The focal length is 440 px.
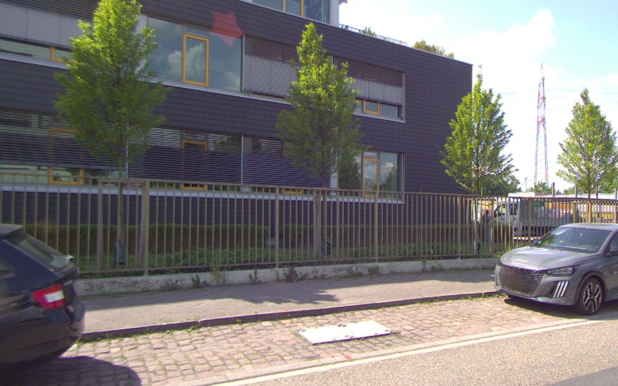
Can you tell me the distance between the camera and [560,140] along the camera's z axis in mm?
15010

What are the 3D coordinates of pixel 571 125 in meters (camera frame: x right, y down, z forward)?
(9.26, -2.31, 14.78)

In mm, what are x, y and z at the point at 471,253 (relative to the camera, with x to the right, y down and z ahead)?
(4297, 1554, 11277)

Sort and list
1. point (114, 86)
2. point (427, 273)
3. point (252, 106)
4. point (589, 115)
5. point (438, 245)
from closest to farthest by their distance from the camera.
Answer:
point (114, 86) → point (427, 273) → point (438, 245) → point (589, 115) → point (252, 106)

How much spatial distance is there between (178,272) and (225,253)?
3.49 ft

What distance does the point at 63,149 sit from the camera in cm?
1522

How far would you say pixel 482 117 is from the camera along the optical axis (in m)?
12.8

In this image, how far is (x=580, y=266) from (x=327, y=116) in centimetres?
674

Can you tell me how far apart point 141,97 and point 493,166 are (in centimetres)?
995

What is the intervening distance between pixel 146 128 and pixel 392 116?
13914 millimetres

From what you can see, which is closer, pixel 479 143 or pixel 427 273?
pixel 427 273

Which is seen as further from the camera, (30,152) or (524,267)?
(30,152)

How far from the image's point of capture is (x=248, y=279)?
8735mm

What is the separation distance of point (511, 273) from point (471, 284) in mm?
1110

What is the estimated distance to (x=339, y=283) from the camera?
837 cm

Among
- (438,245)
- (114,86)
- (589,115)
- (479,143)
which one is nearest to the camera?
(114,86)

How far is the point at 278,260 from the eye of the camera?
9.65m

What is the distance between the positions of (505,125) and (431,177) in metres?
8.82

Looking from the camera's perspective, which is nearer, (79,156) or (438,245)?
(438,245)

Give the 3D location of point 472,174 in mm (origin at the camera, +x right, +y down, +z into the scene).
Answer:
(4913, -540, 12869)

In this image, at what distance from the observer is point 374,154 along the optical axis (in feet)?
68.3

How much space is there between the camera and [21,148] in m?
14.8

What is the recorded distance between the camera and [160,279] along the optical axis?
815 cm
